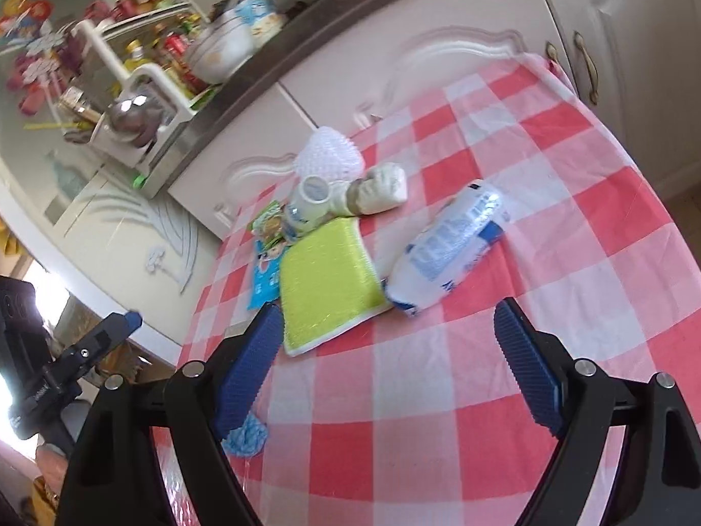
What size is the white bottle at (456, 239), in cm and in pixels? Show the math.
Real span ≈ 9.4 cm
Edge pixels: (394, 304), (501, 193)
Span in pixels = √((501 − 394)² + (304 − 193)²) = 154 px
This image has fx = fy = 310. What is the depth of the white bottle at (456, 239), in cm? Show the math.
Distance from the camera = focal length × real span ÷ span in pixels = 310 × 9.4 ÷ 154 = 18.9 cm
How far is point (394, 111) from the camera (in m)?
0.449
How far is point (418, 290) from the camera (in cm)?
17.6
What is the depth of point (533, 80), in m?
0.297
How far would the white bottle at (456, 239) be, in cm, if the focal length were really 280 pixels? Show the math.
Distance from the camera = focal length × real span ÷ span in pixels = 280 × 9.4 ÷ 154 = 17.1 cm
